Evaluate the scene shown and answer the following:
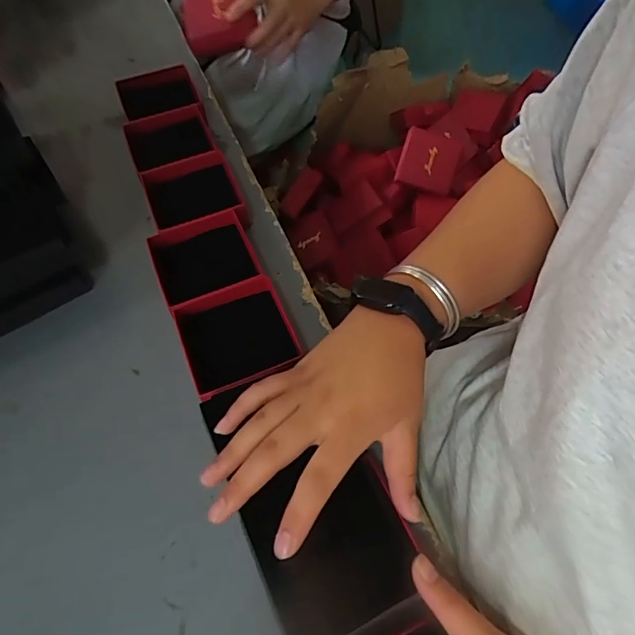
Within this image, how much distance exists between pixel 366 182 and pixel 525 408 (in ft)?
2.018

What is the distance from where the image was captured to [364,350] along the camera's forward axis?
0.288 meters

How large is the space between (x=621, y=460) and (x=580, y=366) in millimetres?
42

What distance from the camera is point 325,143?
0.837m

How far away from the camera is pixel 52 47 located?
73.6 centimetres

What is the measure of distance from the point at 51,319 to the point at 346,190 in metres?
0.514

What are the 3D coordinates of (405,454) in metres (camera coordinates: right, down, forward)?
(0.053, 0.083, 0.285)

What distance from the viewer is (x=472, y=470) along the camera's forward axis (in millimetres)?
319

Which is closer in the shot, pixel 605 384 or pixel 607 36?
pixel 605 384

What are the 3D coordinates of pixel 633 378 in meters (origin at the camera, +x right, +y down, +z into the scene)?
(0.129, 0.025, 0.190)

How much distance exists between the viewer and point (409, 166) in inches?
30.60

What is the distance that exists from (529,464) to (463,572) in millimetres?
110

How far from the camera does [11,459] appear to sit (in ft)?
1.214

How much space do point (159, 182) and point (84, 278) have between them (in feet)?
0.430

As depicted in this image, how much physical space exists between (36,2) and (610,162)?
85.7 centimetres

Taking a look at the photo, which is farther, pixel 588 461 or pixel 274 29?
pixel 274 29

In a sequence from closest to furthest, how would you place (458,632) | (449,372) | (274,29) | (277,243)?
(458,632) → (449,372) → (277,243) → (274,29)

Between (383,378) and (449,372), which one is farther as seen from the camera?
(449,372)

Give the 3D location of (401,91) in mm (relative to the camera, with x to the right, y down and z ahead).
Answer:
(169, -456, 947)

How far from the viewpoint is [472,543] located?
0.988 feet

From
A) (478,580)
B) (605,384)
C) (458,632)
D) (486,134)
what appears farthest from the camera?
(486,134)

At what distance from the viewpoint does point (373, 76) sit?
2.945 ft

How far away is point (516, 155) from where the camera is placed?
0.355 m
